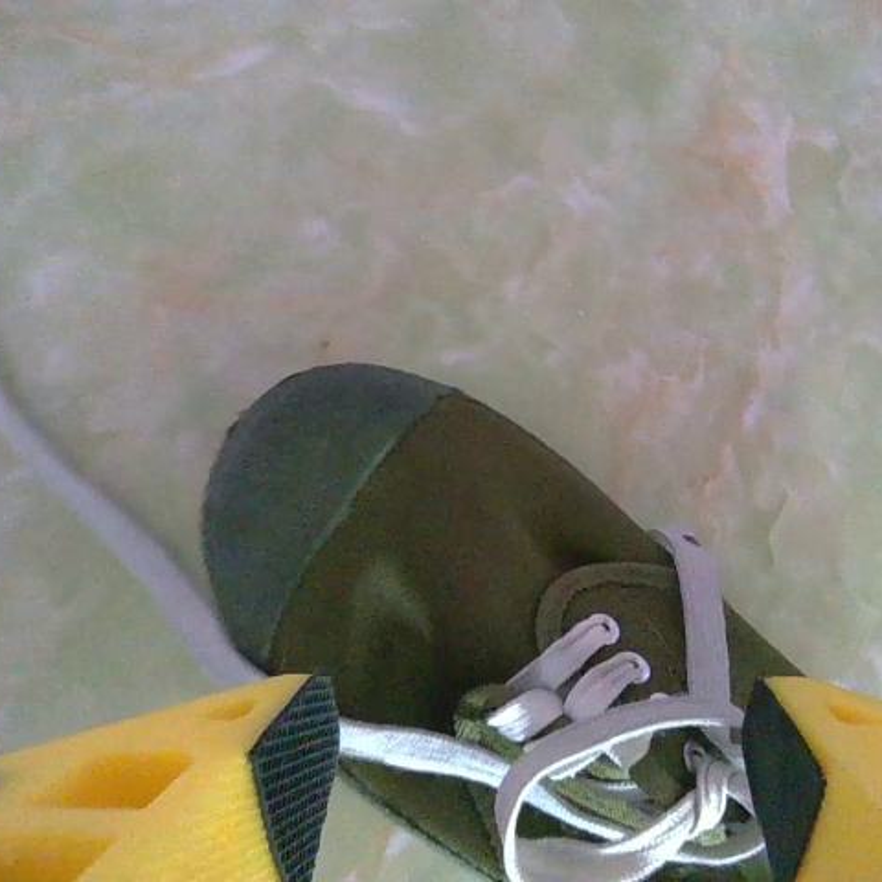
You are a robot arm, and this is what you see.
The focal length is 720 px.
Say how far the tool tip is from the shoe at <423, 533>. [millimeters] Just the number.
93
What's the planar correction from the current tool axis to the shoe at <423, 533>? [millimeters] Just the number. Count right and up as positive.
-30, -38
